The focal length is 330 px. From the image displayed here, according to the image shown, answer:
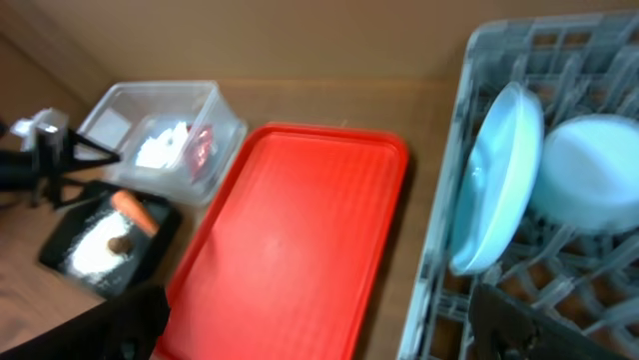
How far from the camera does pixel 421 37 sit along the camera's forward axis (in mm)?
485

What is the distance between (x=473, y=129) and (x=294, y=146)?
0.941 feet

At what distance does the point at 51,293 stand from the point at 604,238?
0.852 metres

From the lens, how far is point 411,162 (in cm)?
47.8

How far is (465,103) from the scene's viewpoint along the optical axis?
38.8 centimetres

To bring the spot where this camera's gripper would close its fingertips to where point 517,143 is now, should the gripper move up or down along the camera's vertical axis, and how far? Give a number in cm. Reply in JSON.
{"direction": "up", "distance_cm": 6.1}

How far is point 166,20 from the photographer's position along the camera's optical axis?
656mm

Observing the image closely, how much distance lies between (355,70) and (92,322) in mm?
584

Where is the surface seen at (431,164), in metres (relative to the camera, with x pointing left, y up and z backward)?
(-0.166, 0.021, -0.465)

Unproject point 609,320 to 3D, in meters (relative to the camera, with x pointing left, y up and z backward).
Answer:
(-0.281, -0.135, -0.307)

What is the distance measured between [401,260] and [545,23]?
1.128 feet

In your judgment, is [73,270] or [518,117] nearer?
[518,117]

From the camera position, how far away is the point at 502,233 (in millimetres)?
249

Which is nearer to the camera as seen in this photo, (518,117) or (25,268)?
(518,117)

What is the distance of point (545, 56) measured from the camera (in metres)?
0.427

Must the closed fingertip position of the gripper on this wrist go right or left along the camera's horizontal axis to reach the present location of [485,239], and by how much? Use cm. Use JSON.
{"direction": "right", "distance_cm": 13.4}

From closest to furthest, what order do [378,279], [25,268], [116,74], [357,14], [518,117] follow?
[518,117] → [378,279] → [357,14] → [25,268] → [116,74]

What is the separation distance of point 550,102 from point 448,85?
14.7cm

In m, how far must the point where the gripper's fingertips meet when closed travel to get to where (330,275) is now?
0.349

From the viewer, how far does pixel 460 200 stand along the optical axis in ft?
1.292

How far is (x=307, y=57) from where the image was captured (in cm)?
60.4

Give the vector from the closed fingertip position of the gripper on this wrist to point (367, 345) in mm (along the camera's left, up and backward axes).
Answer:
(-61, -159, -281)

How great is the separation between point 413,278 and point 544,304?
13.2 centimetres

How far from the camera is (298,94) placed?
64.0 centimetres

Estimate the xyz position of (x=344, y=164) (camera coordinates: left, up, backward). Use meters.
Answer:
(-0.046, 0.023, -0.513)

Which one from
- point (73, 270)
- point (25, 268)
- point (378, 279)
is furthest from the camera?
point (25, 268)

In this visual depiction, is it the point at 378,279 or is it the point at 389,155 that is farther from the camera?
the point at 389,155
